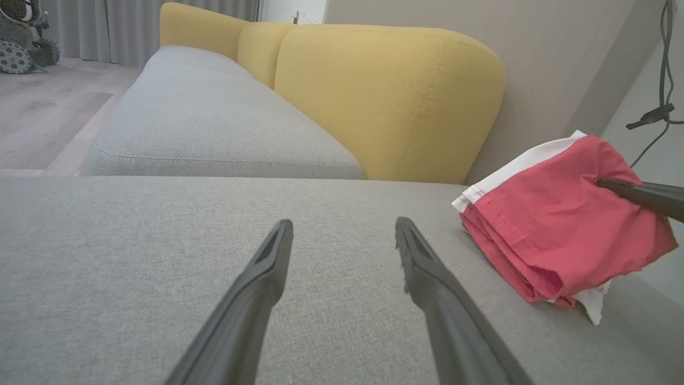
**Question:** Report the depth value at the folded garment at x=560, y=229.
(A) 40.7 centimeters (B) 98.0 centimeters (C) 26.2 centimeters (D) 63.2 centimeters
**Answer:** C

**Question:** Which is the closer of the two, the surface at x=591, y=124 or the surface at x=449, y=200?
(A) the surface at x=591, y=124 (B) the surface at x=449, y=200
**Answer:** B

**Question:** What is the depth value of the surface at x=355, y=26?
(A) 45.4 centimeters (B) 23.6 centimeters (C) 87.4 centimeters (D) 168.3 centimeters
**Answer:** C

**Question:** Between the surface at x=463, y=221 and the surface at x=315, y=139, how much farther out is the latter?
(A) 103.5 centimeters (B) 31.3 centimeters (C) 17.2 centimeters (D) 56.9 centimeters
**Answer:** B

**Question:** If I'm looking through this camera, how far away is the yellow backrest at x=385, y=97?
(A) 34.4 centimeters (B) 65.7 centimeters
**Answer:** B

**Question:** If I'm looking through this camera, how far away is the surface at x=530, y=199?
(A) 51.6 centimeters (B) 29.0 centimeters
**Answer:** B

**Question:** Please tell me the depth of the surface at x=482, y=226 as seen from the camera.
(A) 31.9 centimeters (B) 68.9 centimeters
**Answer:** A

